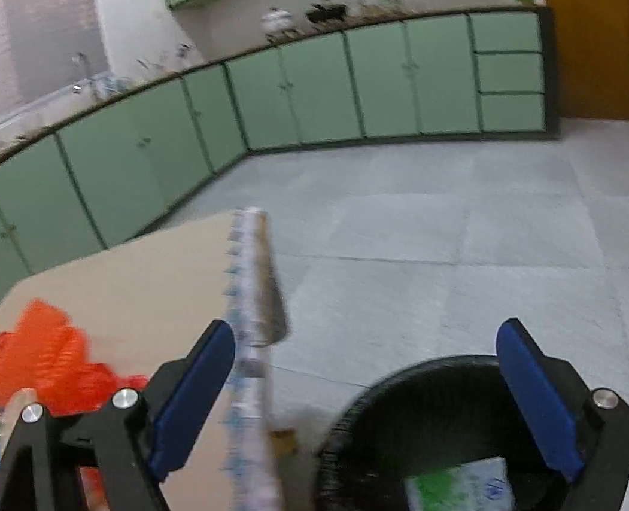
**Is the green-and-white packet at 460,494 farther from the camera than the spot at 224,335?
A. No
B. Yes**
B.

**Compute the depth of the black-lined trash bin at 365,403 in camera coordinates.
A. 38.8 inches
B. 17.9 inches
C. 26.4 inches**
B.

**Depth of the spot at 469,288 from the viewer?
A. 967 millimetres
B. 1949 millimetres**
A.

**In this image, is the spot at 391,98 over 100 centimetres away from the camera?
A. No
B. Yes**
B.

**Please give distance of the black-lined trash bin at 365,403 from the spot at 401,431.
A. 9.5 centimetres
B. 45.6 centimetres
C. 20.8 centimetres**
A.

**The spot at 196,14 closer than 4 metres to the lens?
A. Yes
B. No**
A.

